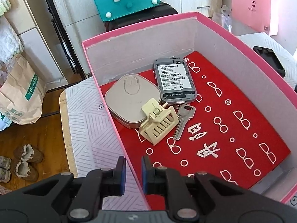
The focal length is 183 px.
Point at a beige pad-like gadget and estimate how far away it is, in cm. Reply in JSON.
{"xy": [131, 99], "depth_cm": 26.4}
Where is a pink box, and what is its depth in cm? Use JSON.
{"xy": [263, 69], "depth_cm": 18.4}
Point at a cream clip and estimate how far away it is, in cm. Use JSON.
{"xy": [158, 123], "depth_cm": 23.7}
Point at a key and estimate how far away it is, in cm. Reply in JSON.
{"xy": [182, 120], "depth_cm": 25.8}
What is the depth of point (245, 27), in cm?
86.9
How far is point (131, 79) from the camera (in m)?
0.280
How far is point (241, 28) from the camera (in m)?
0.914
